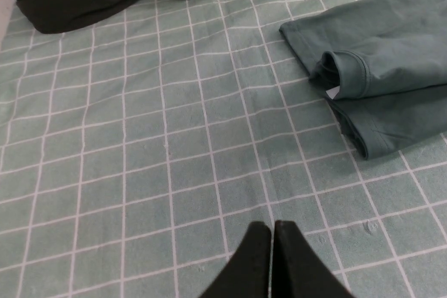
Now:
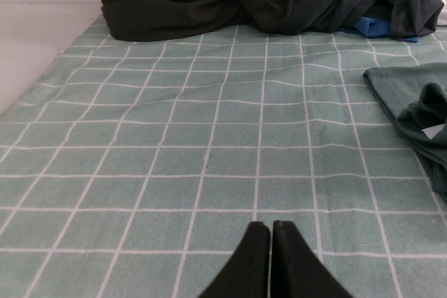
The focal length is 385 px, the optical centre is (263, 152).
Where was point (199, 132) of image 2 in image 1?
[153, 121]
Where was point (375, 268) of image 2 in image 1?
[307, 205]
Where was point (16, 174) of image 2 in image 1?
[15, 197]
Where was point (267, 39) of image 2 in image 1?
[187, 3]
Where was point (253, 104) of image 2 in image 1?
[191, 82]
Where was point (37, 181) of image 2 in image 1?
[36, 199]
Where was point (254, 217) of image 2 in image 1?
[216, 188]
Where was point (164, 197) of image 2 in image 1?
[143, 188]
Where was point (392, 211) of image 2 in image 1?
[314, 158]
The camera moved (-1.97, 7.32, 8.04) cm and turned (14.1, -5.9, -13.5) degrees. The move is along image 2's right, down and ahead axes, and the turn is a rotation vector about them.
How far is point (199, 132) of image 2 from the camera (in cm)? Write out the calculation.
Same point in image 1: (153, 121)
Lens distortion: small
With the camera's turn undone = (153, 121) rotated by (-14.1, 5.9, 13.5) degrees = (193, 195)
Parallax in y = 195 - 132 = 63 px
Pixels from centre = 195 - 152 = 43 px
Depth = (focal length * move down - pixels from centre * move ahead) / parallax = (385 * 7.32 - 43 * 8.04) / 63 = (2818.2 - 345.72) / 63 = 2472.48 / 63 = 39.2 cm
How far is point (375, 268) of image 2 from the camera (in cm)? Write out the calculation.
Same point in image 1: (307, 205)
Lens distortion: small
With the camera's turn undone = (307, 205) rotated by (-14.1, 5.9, 13.5) degrees = (326, 323)
Parallax in y = 323 - 268 = 55 px
Pixels from centre = 323 - 152 = 171 px
Depth = (focal length * move down - pixels from centre * move ahead) / parallax = (385 * 7.32 - 171 * 8.04) / 55 = (2818.2 - 1374.84) / 55 = 1443.36 / 55 = 26.2 cm
